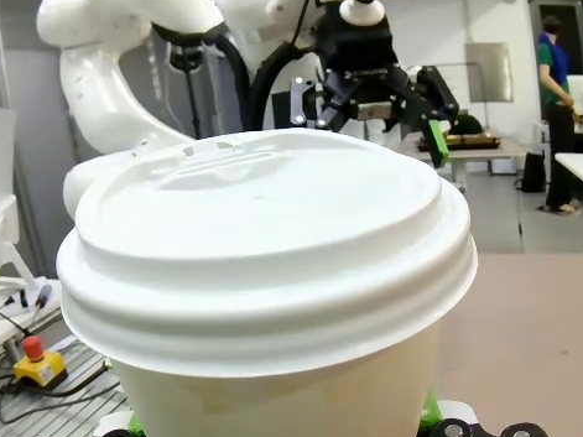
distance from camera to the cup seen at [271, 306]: 6.2 centimeters
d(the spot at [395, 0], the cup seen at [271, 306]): 650.6 centimeters
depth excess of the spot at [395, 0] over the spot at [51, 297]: 472.9 centimeters
